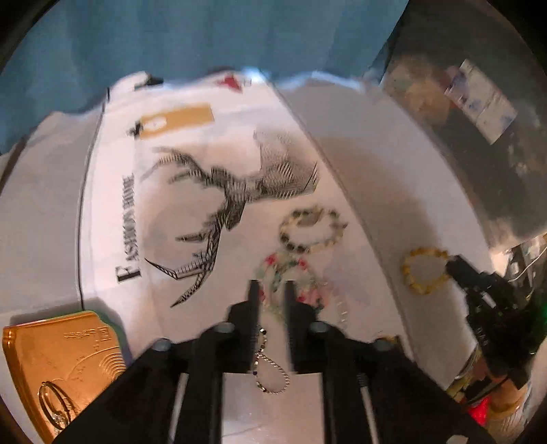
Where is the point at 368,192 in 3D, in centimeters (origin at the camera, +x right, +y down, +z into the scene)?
(12.7, -5.2, 25.5)

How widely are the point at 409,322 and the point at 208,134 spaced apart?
0.344 meters

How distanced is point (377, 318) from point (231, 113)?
32.9 centimetres

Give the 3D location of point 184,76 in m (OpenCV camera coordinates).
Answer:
(-0.157, -0.278, 0.276)

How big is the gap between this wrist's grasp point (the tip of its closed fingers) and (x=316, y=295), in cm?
7.5

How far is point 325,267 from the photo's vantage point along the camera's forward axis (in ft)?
0.661

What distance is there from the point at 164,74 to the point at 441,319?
59.0cm

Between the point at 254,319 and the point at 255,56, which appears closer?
the point at 254,319

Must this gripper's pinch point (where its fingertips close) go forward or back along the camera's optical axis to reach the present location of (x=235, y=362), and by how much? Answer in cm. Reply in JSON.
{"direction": "back", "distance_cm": 6.5}

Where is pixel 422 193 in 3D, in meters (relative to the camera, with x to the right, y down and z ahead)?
(0.251, -0.064, 0.283)

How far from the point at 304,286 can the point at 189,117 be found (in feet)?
0.895

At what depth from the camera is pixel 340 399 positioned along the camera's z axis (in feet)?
0.143

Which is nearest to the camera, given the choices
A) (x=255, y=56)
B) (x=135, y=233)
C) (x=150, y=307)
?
(x=150, y=307)

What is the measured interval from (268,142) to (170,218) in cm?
15.6

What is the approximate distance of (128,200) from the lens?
0.190 m

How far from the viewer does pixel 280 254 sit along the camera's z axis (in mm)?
199

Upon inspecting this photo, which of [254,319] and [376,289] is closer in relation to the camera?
[254,319]

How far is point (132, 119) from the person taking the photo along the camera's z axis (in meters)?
0.241

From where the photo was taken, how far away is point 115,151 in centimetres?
21.2

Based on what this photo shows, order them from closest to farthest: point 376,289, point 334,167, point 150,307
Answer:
point 150,307 < point 376,289 < point 334,167

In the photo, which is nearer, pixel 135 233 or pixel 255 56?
pixel 135 233

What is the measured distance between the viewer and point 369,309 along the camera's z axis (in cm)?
19.1

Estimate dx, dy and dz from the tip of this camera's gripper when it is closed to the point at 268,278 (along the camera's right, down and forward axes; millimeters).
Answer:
(-3, 8, 56)

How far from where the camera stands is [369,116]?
0.345m

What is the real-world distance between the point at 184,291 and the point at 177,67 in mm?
352

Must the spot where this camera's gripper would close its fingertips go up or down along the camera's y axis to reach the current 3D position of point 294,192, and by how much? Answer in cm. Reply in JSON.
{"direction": "up", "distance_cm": 7.8}

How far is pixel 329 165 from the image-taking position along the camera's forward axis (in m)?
0.260
